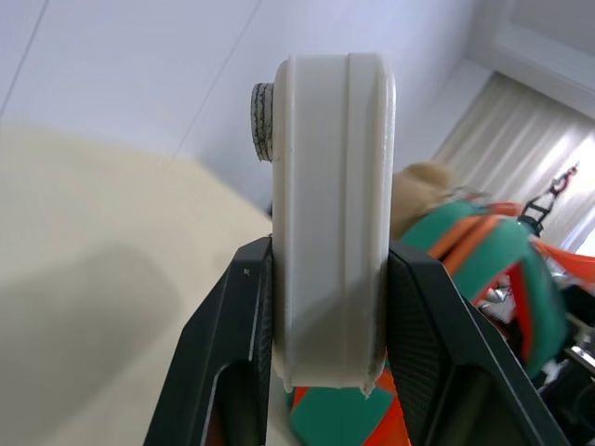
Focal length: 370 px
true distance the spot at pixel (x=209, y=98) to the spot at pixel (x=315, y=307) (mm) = 772
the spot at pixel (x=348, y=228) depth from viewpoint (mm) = 81
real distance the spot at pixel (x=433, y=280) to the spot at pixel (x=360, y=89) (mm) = 45
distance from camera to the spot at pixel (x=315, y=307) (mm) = 82
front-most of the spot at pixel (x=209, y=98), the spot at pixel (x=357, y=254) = spot at pixel (x=357, y=254)
